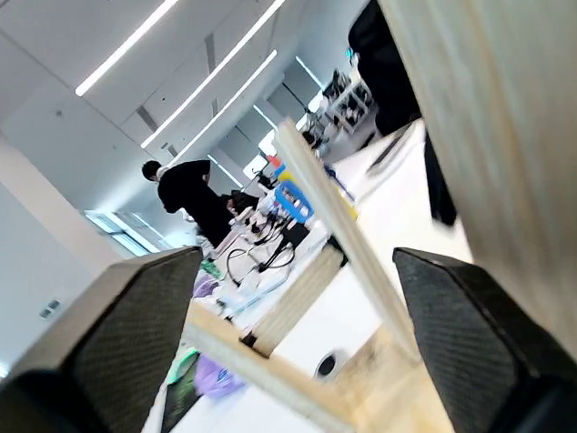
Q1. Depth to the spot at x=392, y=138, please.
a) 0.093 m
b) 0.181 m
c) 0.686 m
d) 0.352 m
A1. c)

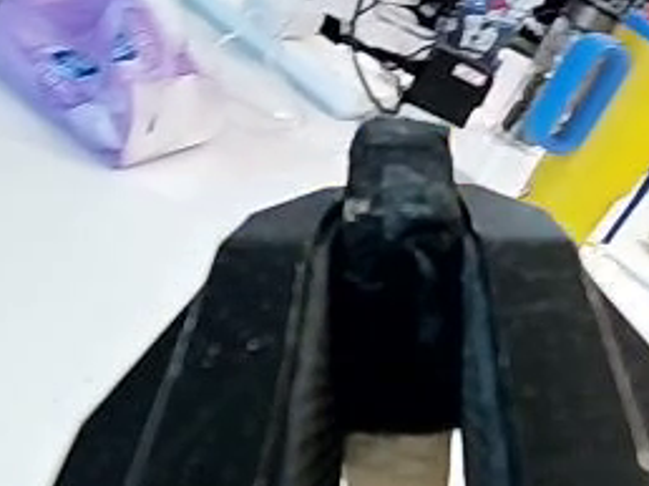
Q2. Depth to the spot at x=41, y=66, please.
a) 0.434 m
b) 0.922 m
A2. a)

